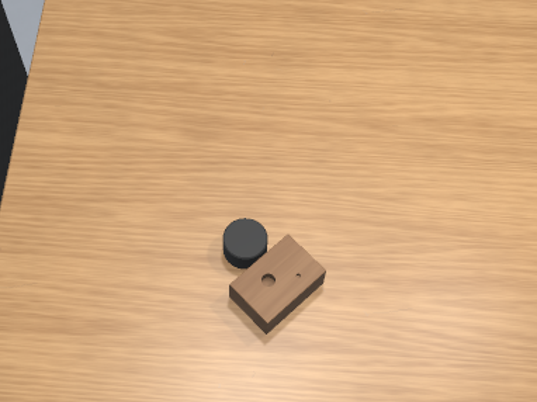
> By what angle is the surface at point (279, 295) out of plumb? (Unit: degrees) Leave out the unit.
90
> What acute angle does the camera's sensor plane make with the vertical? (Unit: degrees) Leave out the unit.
63
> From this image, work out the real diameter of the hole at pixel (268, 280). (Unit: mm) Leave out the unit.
14
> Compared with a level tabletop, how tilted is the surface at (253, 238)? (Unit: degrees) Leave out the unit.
0
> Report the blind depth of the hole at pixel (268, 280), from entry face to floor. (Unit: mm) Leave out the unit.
11
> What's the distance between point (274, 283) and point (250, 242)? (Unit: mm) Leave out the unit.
51
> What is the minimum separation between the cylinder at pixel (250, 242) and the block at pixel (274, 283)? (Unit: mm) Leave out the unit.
5
